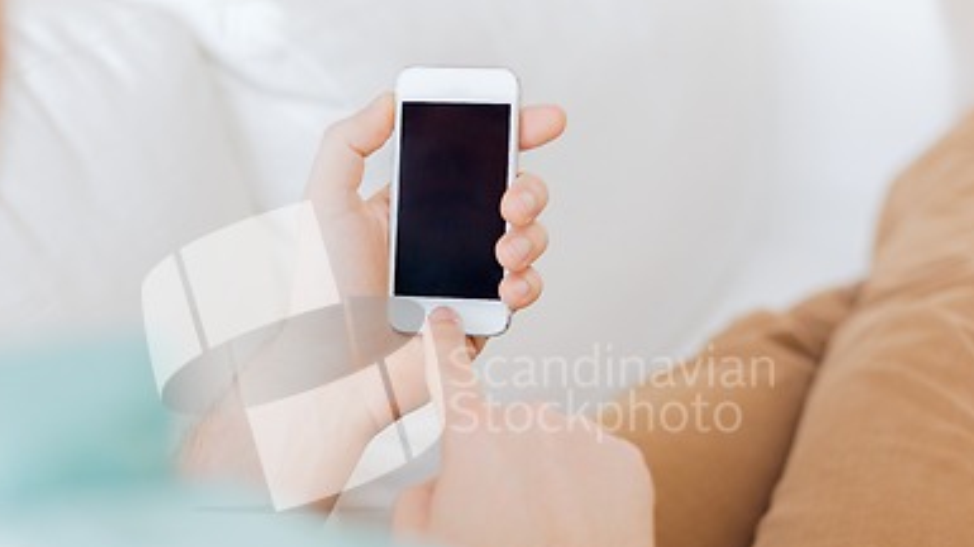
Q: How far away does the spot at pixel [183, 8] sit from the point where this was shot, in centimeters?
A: About 155.6 cm.
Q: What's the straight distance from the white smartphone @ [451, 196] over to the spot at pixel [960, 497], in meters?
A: About 0.338 m.
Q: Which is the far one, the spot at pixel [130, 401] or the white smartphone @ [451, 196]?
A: The white smartphone @ [451, 196].
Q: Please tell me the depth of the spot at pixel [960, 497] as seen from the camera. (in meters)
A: About 1.301 m.
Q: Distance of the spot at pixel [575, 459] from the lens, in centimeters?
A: About 90.4 cm.
